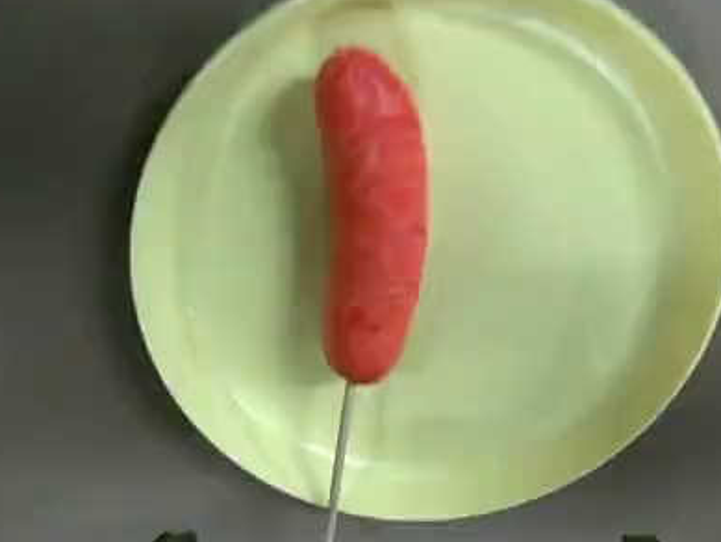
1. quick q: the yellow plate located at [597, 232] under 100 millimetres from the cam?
No.
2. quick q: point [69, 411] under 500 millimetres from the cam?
Yes.
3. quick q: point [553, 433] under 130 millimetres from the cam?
No.
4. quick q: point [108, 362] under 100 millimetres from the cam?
No.
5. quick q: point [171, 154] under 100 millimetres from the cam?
No.
